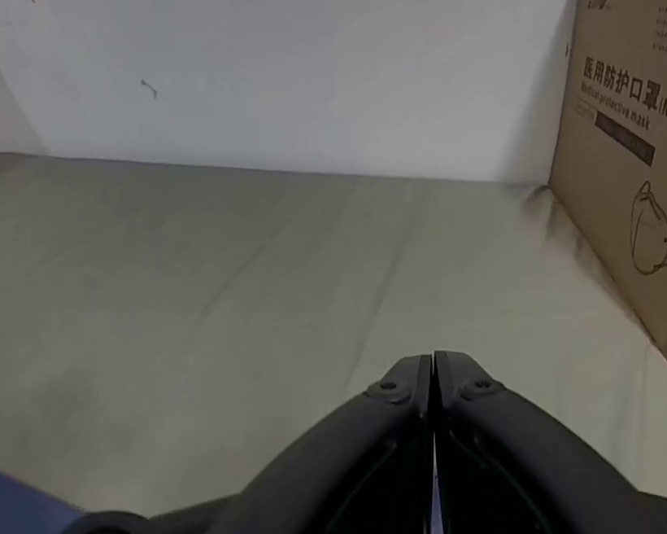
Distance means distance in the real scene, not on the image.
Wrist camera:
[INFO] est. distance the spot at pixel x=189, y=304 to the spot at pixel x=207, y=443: 9 inches
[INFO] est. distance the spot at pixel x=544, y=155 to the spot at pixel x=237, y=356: 31 inches
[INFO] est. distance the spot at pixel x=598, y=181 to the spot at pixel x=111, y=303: 31 inches
